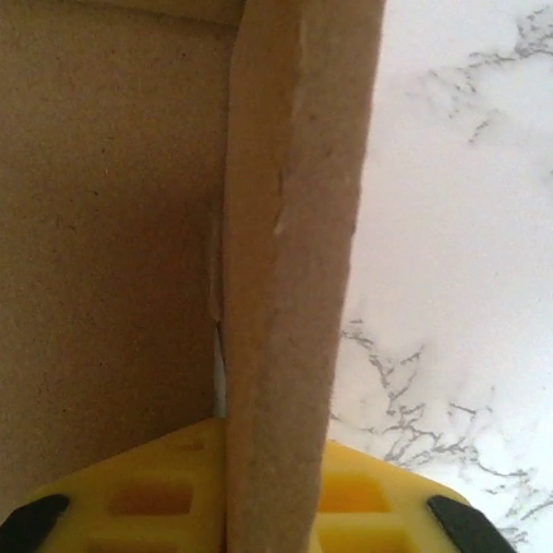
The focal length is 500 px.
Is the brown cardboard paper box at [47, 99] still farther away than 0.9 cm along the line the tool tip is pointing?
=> Yep.
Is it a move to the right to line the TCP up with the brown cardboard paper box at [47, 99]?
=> Nope.
